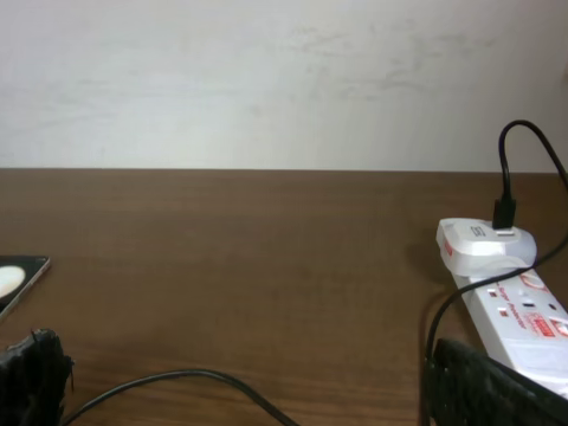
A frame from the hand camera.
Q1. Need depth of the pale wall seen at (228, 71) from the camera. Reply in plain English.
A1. 56.2 cm from the camera.

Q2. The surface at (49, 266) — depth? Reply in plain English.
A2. Its depth is about 40.6 cm.

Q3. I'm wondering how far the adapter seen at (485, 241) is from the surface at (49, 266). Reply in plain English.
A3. Roughly 44.1 cm in a straight line.

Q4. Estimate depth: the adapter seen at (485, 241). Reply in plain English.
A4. Maybe 34.6 cm.

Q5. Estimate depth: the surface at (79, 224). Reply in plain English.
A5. Roughly 48.6 cm from the viewpoint.

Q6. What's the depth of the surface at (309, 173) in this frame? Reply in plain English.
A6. 62.0 cm, roughly.

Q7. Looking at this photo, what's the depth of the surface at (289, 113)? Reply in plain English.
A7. It's about 58.9 cm away.

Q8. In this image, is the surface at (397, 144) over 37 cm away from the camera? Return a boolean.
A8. true

